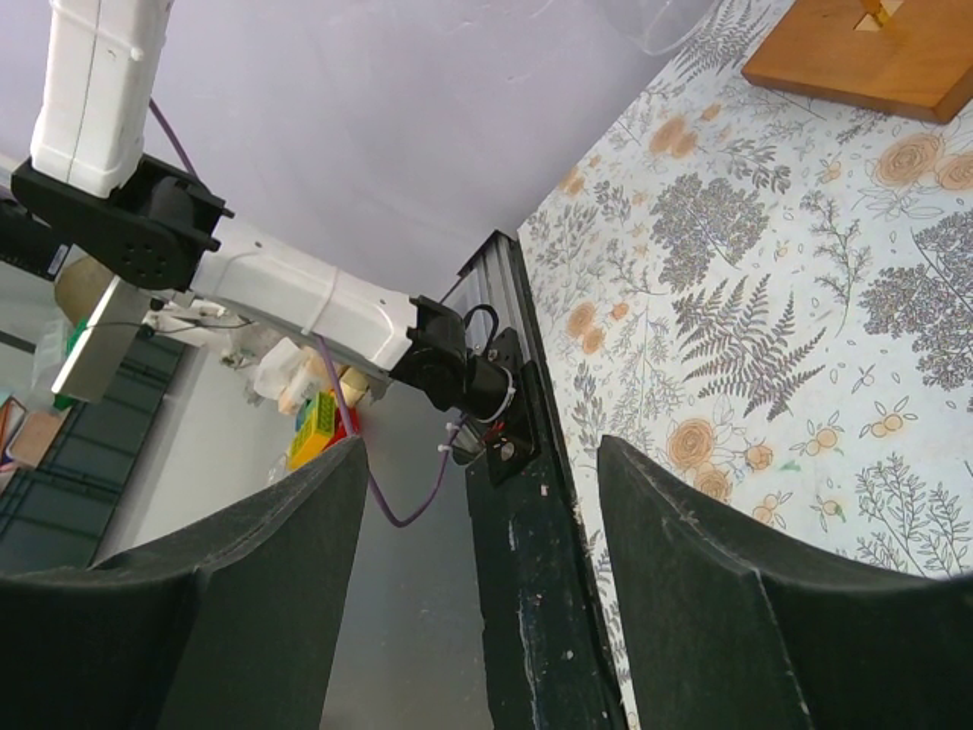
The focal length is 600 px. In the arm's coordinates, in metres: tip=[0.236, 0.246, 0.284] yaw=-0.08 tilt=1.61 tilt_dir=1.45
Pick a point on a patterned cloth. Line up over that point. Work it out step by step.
Patterned cloth: pixel (751, 262)
Going straight down, the gripper lands at: (930, 669)
Error right in the image ~ 0.011 m, after correcting for the viewing angle (in raw pixels, the point is left of the landing spot)
Error up in the image ~ 0.293 m
Image right, in the arm's axes = (cos(yaw), sin(yaw)) = (cos(-0.08), sin(-0.08)) = (0.997, -0.080)
Image up, in the arm's axes = (-sin(yaw), cos(yaw)) = (0.080, 0.997)
Move = error right * image right + error up * image up = 0.011 * (0.997, -0.080) + 0.293 * (0.080, 0.997) = (0.034, 0.291) m
Goal = tip + move = (0.236, 0.246) + (0.034, 0.291) = (0.270, 0.537) m
Length of the move = sqrt(0.034**2 + 0.291**2) = 0.293 m
Lined up before moving (within 0.02 m)? 0.293 >= 0.02, so no
